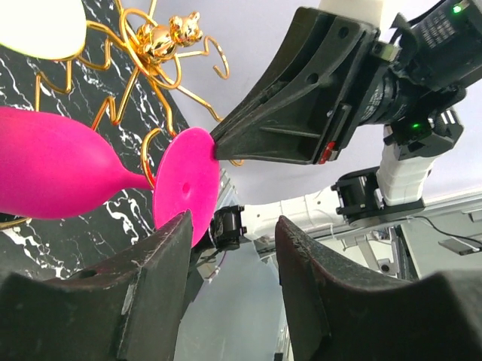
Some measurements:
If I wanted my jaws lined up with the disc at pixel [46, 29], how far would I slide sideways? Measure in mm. 83 mm left
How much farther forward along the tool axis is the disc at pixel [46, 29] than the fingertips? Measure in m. 0.053 m
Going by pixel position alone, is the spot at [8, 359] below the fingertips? yes
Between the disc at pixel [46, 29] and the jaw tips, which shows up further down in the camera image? the jaw tips
